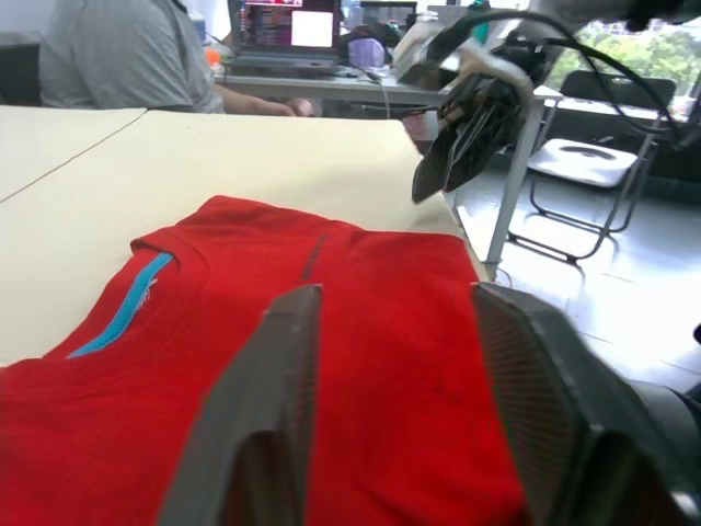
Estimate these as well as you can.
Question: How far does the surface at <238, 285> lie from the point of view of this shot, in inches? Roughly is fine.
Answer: 10 inches

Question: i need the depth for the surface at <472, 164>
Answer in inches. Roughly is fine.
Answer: 14 inches

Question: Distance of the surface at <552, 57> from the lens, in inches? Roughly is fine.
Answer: 14 inches

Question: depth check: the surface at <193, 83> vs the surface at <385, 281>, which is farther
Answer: The surface at <193, 83>

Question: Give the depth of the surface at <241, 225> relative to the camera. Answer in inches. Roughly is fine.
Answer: 13 inches

